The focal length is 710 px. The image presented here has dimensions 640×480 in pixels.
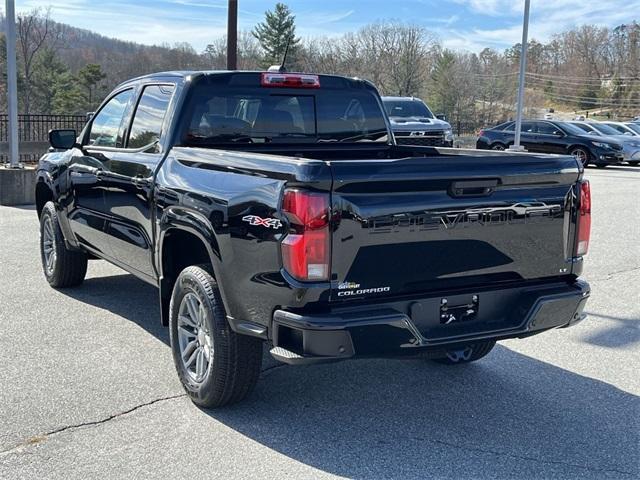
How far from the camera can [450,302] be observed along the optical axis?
3631mm

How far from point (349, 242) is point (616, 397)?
2.27m

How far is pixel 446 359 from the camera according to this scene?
497 centimetres

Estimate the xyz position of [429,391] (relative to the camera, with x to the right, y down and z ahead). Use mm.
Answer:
(691, 956, 4500)

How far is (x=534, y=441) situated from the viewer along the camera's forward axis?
380cm

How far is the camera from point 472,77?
64625mm

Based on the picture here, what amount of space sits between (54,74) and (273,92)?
3710 centimetres

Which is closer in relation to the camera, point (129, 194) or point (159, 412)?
point (159, 412)

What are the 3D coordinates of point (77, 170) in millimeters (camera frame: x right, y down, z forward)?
(-2029, -582, 5965)

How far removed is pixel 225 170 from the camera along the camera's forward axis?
12.7 feet

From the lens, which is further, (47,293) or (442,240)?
(47,293)

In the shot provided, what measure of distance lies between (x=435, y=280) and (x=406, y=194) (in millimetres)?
502

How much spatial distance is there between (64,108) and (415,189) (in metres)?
36.8

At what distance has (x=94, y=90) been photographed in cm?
4384

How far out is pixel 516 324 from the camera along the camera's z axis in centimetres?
379

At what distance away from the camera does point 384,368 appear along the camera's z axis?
487cm

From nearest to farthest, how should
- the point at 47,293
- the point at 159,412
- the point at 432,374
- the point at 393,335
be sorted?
1. the point at 393,335
2. the point at 159,412
3. the point at 432,374
4. the point at 47,293

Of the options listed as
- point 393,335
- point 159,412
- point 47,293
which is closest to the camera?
point 393,335

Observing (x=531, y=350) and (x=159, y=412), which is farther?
(x=531, y=350)

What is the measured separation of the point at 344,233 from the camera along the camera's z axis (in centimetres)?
331

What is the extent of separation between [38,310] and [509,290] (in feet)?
13.3

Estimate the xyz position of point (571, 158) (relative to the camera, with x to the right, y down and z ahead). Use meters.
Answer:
(1.41, -0.46, 3.99)

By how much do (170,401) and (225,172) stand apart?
1.43 m
